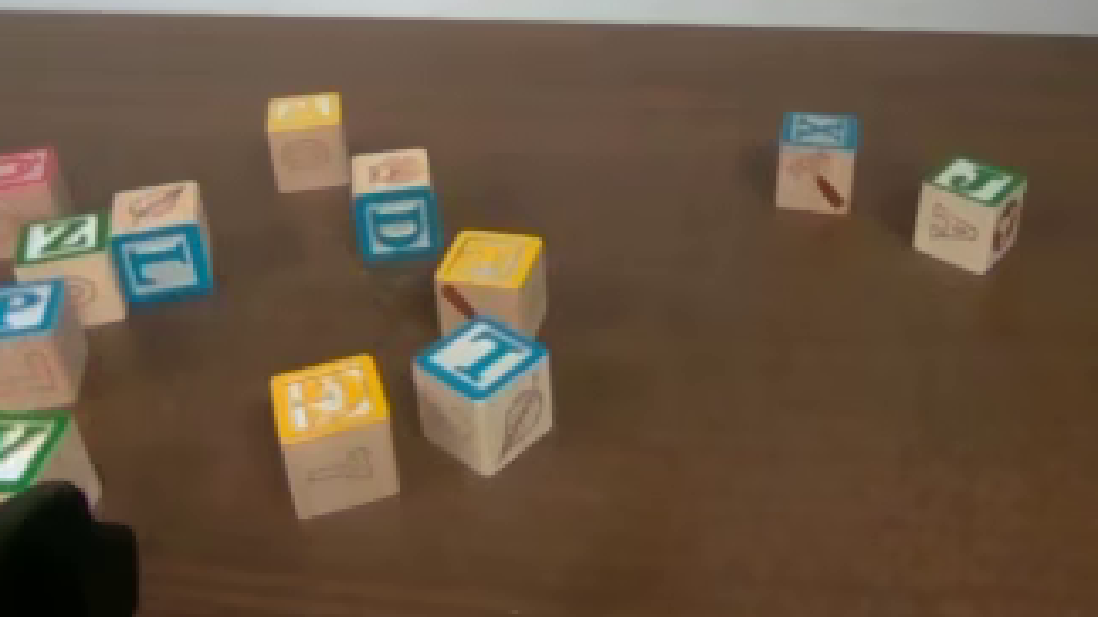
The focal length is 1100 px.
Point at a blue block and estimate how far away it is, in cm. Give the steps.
Pixel: (394, 215)
Opposite edges: (356, 230), (440, 221)
Span in pixels = √((440 - 356)² + (230 - 221)²) = 84 px
True span ≈ 3.3 cm
Depth = focal length × true span / span in pixels = 1100 × 3.3 / 84 = 43.2 cm
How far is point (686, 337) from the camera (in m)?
0.396
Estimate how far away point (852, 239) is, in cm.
45.1
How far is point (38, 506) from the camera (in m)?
0.083
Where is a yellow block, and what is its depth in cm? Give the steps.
Pixel: (327, 394)
Opposite edges: (276, 412), (381, 385)
Span in pixels = √((381 - 276)² + (412 - 385)²) = 108 px
True span ≈ 3.0 cm
Depth = focal length × true span / span in pixels = 1100 × 3.0 / 108 = 30.6 cm
